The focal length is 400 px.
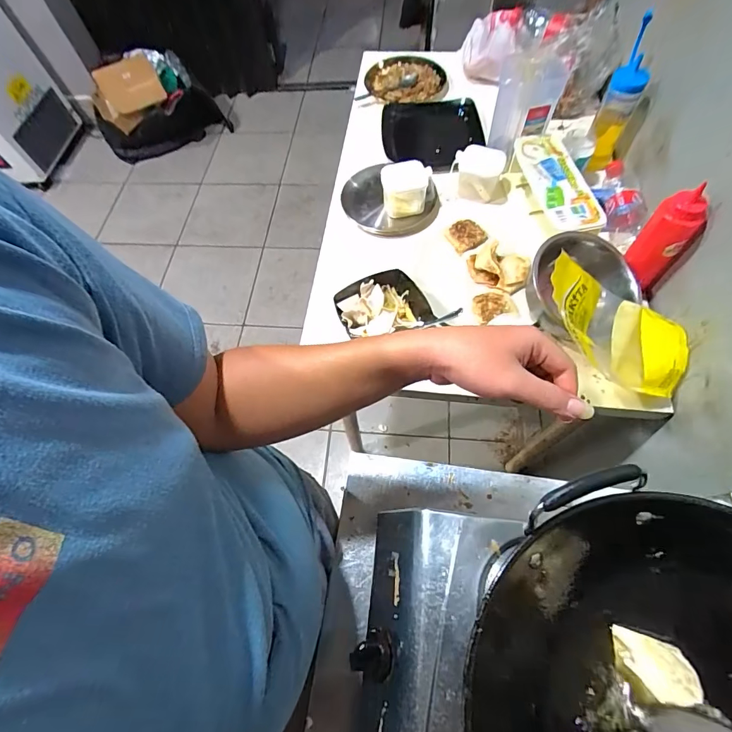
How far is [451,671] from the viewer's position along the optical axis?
1.198ft

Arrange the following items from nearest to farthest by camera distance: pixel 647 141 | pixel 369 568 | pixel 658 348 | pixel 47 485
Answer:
pixel 47 485, pixel 369 568, pixel 658 348, pixel 647 141

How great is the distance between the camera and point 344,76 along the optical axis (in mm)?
2311

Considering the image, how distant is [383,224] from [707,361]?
0.591 metres

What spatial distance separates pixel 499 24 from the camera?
96.4 centimetres

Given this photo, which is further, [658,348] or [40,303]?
[658,348]

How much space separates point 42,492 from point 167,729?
0.154m

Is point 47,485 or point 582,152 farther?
point 582,152

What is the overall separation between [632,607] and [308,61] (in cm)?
283.5

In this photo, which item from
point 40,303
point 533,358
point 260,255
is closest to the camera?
point 40,303

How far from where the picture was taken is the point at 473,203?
32.56 inches

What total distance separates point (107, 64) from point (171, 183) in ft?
1.803

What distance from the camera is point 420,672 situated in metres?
0.370

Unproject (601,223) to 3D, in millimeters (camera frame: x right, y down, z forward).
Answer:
(400, -243, 671)

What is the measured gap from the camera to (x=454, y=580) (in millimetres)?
401

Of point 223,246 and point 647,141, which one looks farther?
point 223,246

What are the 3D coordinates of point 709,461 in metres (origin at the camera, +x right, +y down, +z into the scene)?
(0.445, 0.123, 0.518)

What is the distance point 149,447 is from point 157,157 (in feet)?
7.563

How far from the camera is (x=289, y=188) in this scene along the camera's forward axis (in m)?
1.921

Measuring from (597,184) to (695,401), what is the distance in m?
0.496

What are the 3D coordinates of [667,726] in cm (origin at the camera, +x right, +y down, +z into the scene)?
(22.4, 26.7, 30.1)

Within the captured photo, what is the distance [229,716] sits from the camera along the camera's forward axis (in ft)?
0.853

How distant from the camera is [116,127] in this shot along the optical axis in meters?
1.895
